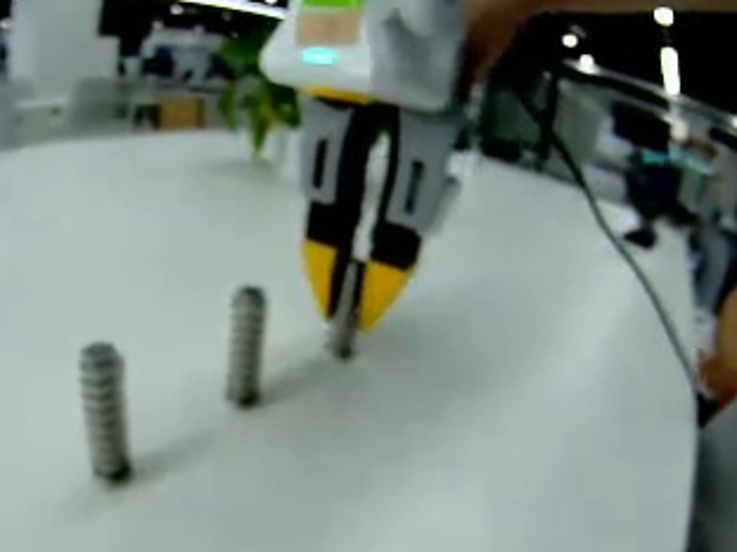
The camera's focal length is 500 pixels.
Please tell me the depth of the point at [235, 394] as seen from the camera. A rough figure will do. Say it as you would aloud.
Twenty-two centimetres.
Give the depth of the point at [671, 171] relative to the camera. A rough figure will do. Say it as you would aloud.
Four hundred forty centimetres.
Next, the distance between the point at [470, 200] and the point at [235, 394]. A rough figure will do. Say it as you would aloud.
Seventy-three centimetres.
Along the viewing direction, how far away is the point at [195, 65]? A rough figure will do. Say it as you would aloud.
Five hundred eleven centimetres.
Roughly how far is the point at [489, 280] from the point at [671, 171] in the actual scene? A rough figure will do. Say it as you would aloud.
Five hundred seven centimetres.
